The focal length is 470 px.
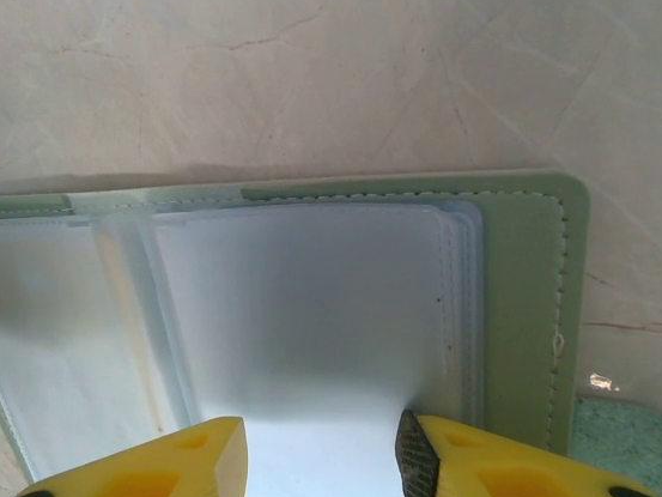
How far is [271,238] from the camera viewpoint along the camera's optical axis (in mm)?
88

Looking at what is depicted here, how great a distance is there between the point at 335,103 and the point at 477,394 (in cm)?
5.8

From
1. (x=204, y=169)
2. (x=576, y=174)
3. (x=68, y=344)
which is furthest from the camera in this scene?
(x=68, y=344)

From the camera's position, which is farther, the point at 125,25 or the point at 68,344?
the point at 68,344

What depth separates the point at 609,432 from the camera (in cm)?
8.4

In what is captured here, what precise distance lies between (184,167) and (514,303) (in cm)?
6.7

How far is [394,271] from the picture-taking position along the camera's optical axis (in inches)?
3.27

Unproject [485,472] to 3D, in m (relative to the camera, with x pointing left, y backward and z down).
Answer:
(-0.023, -0.068, 0.033)

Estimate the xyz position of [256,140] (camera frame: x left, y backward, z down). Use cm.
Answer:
(1.4, -8.8, -2.0)

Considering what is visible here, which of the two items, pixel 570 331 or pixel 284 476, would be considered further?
pixel 284 476

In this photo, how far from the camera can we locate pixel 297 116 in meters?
0.084

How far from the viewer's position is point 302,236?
0.283ft

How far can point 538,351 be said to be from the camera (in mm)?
82

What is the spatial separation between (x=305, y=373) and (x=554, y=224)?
5.4 centimetres

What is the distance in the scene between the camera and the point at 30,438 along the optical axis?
0.444ft

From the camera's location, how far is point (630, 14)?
6.5cm

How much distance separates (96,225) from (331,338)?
58 mm

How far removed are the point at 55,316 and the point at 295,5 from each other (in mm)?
93

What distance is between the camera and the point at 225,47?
84 millimetres

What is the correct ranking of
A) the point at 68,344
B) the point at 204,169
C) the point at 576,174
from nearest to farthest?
the point at 576,174 → the point at 204,169 → the point at 68,344

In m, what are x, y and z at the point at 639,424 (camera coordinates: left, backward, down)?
(-0.054, -0.083, 0.031)

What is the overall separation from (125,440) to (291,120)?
96mm

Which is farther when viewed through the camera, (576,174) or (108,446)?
(108,446)
